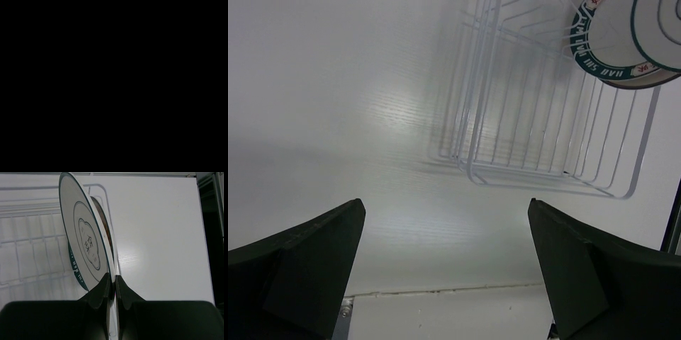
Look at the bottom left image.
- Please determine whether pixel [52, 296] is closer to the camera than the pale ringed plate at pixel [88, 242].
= no
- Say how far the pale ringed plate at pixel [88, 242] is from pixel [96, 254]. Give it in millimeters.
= 25
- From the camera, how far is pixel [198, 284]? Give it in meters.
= 0.498
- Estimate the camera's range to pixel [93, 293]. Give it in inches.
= 3.6
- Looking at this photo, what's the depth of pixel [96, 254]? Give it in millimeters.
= 182
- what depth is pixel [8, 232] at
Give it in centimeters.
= 34.2
